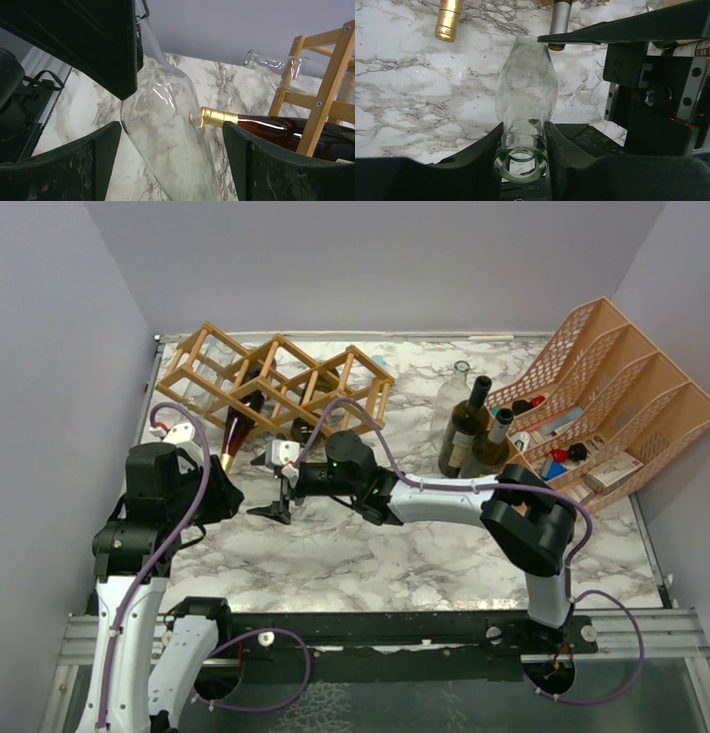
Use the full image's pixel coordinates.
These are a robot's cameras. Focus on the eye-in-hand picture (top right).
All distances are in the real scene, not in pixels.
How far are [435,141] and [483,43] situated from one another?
7.59 inches

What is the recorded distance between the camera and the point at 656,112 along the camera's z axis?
0.15 meters

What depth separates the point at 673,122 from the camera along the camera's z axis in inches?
5.03

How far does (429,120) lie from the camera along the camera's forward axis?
0.31 metres

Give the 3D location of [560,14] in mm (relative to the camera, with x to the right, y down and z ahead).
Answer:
(41, -138, 282)

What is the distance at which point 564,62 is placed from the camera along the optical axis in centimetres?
38.6

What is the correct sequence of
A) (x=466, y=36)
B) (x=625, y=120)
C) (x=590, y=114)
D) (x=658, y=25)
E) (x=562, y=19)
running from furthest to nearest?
(x=590, y=114)
(x=466, y=36)
(x=562, y=19)
(x=625, y=120)
(x=658, y=25)

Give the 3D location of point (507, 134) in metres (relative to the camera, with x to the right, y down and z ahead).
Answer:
(-0.018, 0.021, 0.123)

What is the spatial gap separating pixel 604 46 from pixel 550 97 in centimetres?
32.7

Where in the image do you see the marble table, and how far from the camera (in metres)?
(418, 96), 0.301 metres

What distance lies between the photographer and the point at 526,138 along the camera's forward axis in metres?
0.12

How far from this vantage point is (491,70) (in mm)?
338

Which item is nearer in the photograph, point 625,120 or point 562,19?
point 625,120

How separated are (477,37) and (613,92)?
256 millimetres

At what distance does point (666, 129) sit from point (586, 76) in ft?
0.93

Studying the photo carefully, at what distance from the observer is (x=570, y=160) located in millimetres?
71

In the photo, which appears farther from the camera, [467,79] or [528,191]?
[528,191]

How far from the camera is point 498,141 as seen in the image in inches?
4.27
